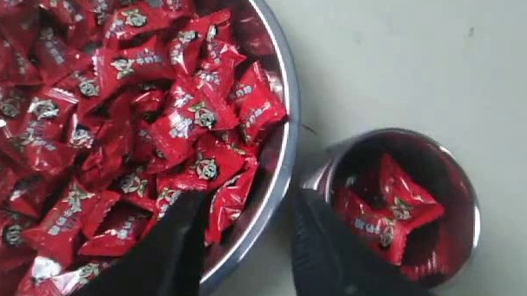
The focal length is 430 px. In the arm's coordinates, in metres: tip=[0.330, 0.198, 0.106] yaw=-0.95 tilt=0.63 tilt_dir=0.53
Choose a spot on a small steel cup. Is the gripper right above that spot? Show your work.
Small steel cup: pixel (426, 161)
Spot straight below the gripper: (233, 221)
Error right in the picture ≈ 0.086 m
Error up in the picture ≈ 0.027 m
Picture right, in the arm's axes = (cos(yaw), sin(yaw)) = (cos(-0.95), sin(-0.95)) = (0.582, -0.813)
Picture up, in the arm's axes = (-sin(yaw), cos(yaw)) = (0.813, 0.582)
Move = error right × picture right + error up × picture up = 0.086 × (0.582, -0.813) + 0.027 × (0.813, 0.582) = (0.072, -0.054) m
Goal = tip + move = (0.330, 0.198) + (0.072, -0.054) = (0.402, 0.144) m
Length of the move = √(0.072² + (-0.054)²) = 0.090 m
Lined up (within 0.02 m)? 0.090 ≥ 0.02, so no
